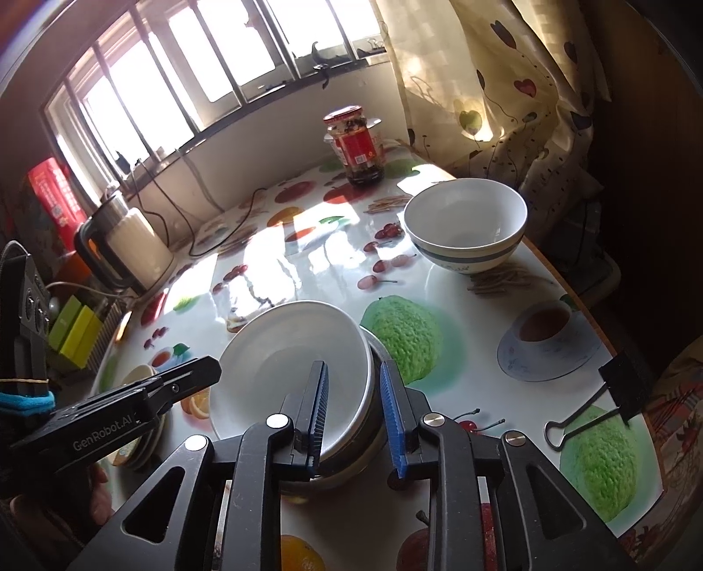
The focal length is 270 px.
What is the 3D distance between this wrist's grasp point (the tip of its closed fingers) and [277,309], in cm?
8.0

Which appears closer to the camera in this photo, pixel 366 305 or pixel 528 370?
pixel 528 370

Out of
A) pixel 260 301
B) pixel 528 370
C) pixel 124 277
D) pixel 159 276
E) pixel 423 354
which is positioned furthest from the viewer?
pixel 159 276

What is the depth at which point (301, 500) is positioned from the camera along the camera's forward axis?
6.06 inches

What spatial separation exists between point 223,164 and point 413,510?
722 mm

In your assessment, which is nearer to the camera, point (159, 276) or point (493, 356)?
point (493, 356)

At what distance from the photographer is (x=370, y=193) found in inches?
15.96

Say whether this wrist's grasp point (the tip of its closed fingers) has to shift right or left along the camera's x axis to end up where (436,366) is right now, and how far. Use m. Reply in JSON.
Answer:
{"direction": "right", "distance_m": 0.063}

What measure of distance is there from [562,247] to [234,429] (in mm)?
672

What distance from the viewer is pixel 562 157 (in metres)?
0.320

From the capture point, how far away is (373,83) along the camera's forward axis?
18.88 inches

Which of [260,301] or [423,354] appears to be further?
[260,301]

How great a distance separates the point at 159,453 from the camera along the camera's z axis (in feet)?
0.693

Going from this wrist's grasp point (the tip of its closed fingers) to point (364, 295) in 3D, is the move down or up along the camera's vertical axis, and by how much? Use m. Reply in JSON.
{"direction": "up", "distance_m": 0.040}

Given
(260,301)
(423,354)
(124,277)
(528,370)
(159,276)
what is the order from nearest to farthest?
(528,370)
(423,354)
(260,301)
(124,277)
(159,276)

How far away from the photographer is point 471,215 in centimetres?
23.3

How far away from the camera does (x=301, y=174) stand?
0.592 meters

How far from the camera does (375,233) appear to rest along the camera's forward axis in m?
0.326

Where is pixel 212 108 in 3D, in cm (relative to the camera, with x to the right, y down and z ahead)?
(-35.8, -49.5, 50.3)

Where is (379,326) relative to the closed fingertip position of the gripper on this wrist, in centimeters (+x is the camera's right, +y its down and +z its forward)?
(2.4, -1.3, 10.6)

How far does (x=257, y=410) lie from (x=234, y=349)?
0.152 feet

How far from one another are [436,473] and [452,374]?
131mm

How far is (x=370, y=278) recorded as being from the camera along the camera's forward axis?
0.277 m

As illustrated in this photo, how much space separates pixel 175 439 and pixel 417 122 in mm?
664

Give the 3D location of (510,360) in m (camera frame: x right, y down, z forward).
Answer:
(0.117, 0.045, 0.171)

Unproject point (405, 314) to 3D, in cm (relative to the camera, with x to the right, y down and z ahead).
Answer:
(4.7, 1.3, 23.3)

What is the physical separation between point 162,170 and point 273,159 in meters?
0.307
